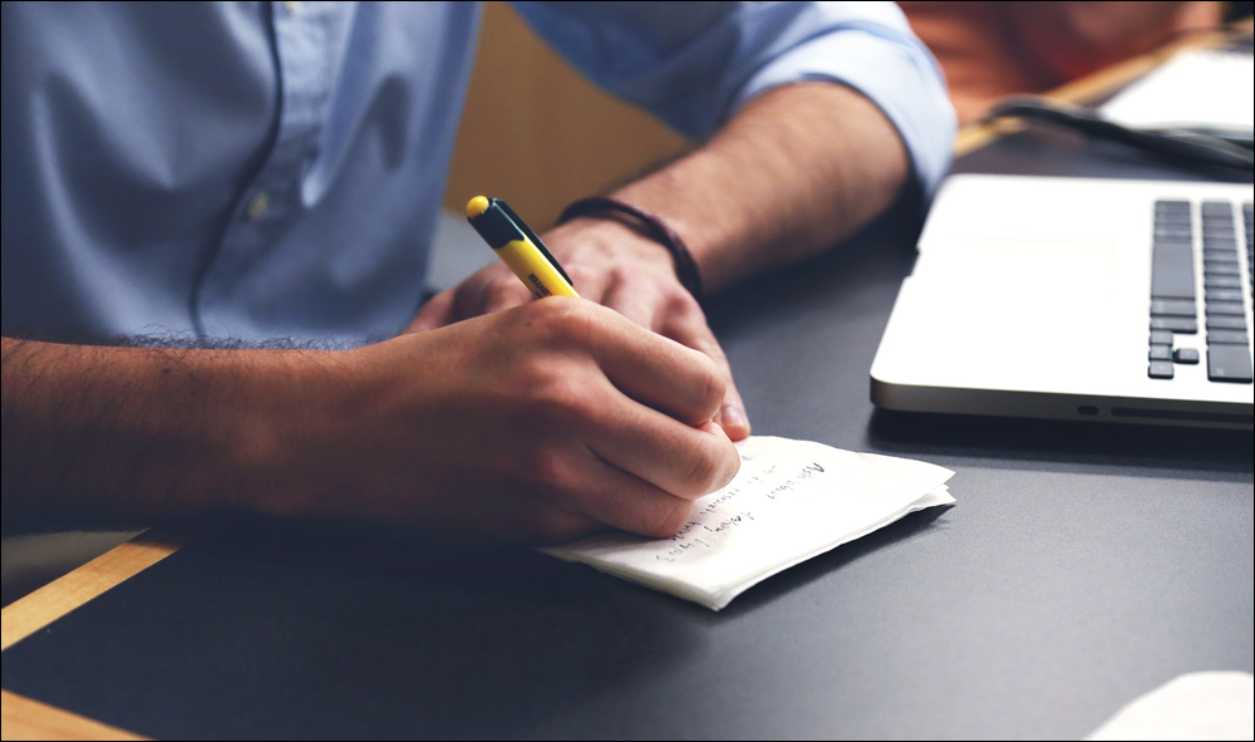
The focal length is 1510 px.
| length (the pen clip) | 3.6 centimeters |
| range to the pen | 46.1 centimeters |
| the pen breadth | 1.3 centimeters |
